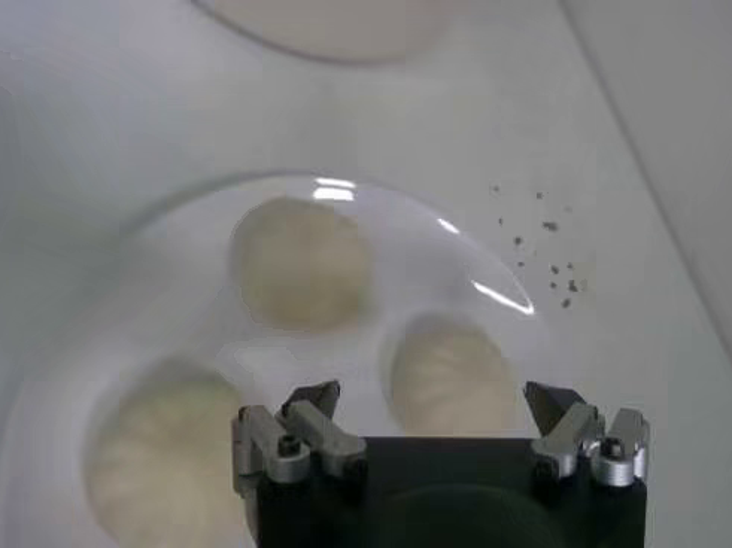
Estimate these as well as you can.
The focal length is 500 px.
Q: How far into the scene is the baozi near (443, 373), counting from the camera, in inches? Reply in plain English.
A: The baozi near (443, 373) is at a depth of 12.8 inches.
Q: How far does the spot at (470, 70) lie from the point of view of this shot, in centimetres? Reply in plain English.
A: The camera sees the spot at (470, 70) at a depth of 44.4 centimetres.
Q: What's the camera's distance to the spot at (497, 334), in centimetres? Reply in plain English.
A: Along the camera's viewing axis, the spot at (497, 334) is 34.4 centimetres out.
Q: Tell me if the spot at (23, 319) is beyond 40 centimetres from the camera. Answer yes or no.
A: No.
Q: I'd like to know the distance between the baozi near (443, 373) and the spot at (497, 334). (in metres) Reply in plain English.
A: The actual distance between the baozi near (443, 373) and the spot at (497, 334) is close to 0.051 metres.
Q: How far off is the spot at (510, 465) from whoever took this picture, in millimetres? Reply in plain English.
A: Relative to the camera, the spot at (510, 465) sits at a depth of 149 millimetres.
